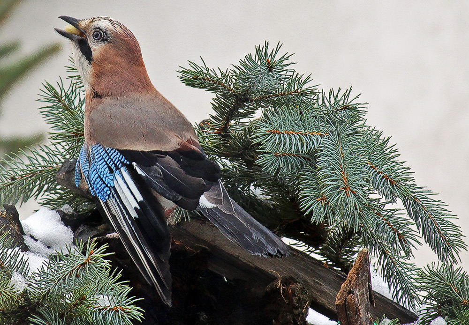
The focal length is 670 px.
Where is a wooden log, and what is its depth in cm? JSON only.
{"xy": [284, 268], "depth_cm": 68.2}
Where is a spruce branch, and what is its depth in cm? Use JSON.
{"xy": [318, 167], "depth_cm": 69.3}
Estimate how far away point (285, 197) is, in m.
0.750
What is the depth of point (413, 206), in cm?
70.2
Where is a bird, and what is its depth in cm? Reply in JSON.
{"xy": [146, 156], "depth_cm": 67.0}
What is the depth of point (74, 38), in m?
0.788
